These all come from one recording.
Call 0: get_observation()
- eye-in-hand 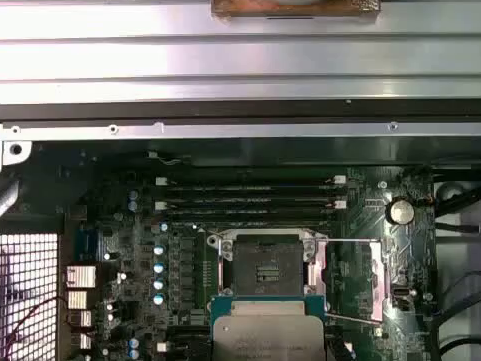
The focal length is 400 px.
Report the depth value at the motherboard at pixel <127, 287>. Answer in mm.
Approximately 335 millimeters
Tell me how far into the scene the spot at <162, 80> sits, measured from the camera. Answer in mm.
Approximately 369 millimeters
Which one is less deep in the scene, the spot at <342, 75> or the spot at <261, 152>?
The spot at <261, 152>
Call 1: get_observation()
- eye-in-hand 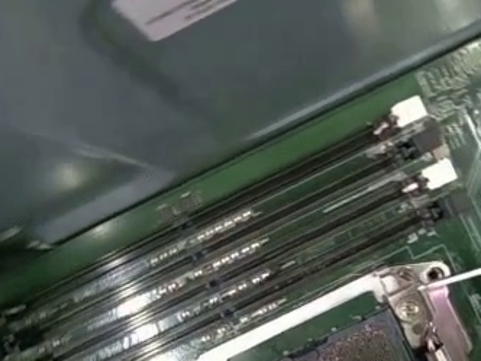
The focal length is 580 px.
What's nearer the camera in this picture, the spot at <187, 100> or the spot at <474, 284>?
The spot at <187, 100>
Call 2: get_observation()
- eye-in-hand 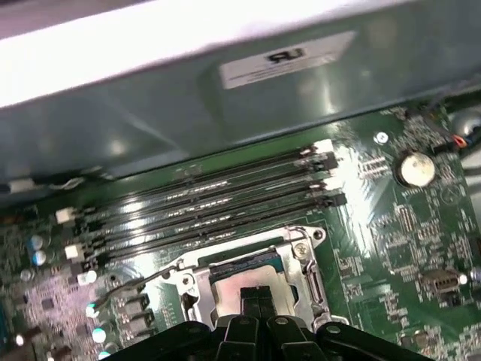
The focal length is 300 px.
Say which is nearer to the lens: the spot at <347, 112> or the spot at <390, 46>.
The spot at <390, 46>
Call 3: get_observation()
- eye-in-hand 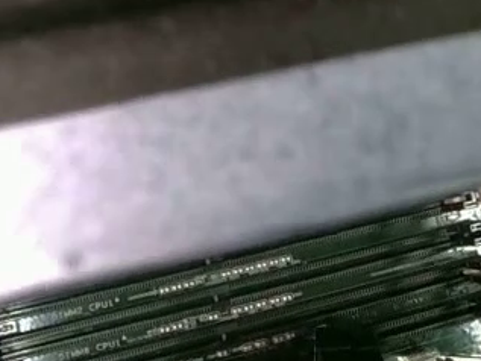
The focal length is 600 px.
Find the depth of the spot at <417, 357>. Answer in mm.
Approximately 168 millimeters
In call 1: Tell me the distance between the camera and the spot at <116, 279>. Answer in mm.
Approximately 193 millimeters
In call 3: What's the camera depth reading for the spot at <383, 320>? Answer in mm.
Approximately 169 millimeters
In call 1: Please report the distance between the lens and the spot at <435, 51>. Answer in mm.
Approximately 179 millimeters
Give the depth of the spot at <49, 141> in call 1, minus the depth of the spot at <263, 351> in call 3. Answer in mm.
-54 millimeters
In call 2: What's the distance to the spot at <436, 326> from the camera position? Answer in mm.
Approximately 179 millimeters
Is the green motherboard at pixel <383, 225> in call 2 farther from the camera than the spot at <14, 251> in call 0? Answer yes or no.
No
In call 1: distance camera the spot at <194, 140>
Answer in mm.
Approximately 158 millimeters
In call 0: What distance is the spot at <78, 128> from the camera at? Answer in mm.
Approximately 199 millimeters
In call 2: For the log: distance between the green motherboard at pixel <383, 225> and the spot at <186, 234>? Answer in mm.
Approximately 119 millimeters
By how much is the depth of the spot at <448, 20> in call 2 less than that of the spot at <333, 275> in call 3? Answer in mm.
97 millimeters
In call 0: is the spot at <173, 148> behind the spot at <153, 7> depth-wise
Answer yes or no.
No
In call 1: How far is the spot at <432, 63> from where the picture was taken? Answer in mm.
Approximately 183 millimeters
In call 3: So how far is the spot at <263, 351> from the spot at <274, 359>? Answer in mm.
Approximately 4 millimeters
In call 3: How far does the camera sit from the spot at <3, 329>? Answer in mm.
Approximately 167 millimeters
